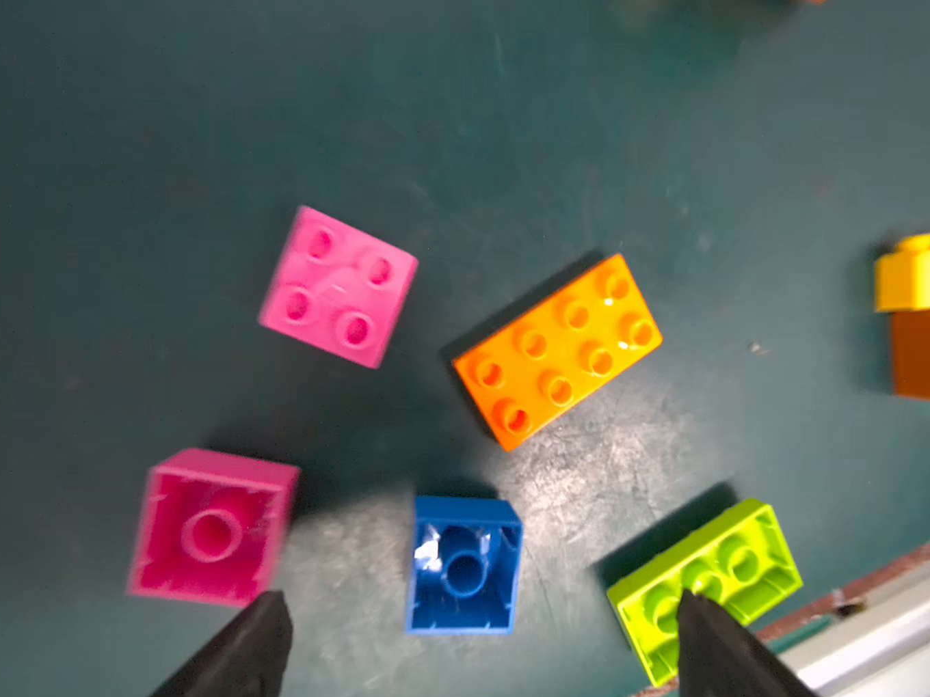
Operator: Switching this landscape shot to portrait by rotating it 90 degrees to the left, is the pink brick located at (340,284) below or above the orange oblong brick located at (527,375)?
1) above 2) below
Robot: 2
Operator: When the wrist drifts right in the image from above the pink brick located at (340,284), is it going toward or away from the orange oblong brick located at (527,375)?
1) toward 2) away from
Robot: 1
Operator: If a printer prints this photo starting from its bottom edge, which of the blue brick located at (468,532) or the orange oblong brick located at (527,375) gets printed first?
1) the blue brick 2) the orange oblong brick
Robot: 1
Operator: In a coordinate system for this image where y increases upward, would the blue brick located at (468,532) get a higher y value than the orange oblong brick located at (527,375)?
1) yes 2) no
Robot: 2
